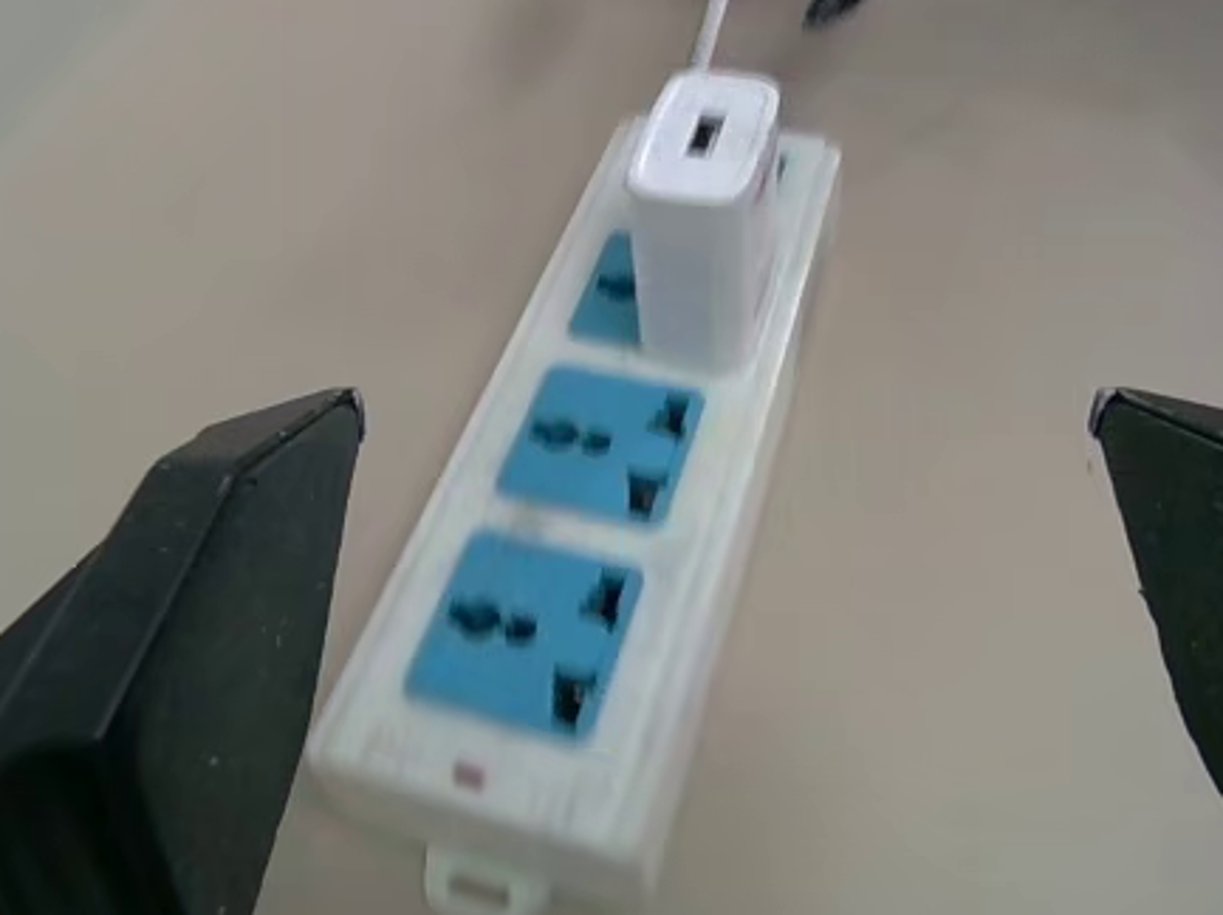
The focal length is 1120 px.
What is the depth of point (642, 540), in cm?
20.3
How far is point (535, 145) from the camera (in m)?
0.33
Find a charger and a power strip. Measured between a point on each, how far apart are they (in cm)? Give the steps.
Charger: at (704, 165), depth ~ 20.1 cm
Power strip: at (509, 721), depth ~ 18.2 cm
Difference in the image plane ~ 10.0 cm
Depth difference = 20.1 - 18.2 = 1.9 cm
Total distance = sqrt(difference in the image plane**2 + depth difference**2) = sqrt(10.0**2 + 1.9**2) = 10.2 cm
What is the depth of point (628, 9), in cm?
36.7
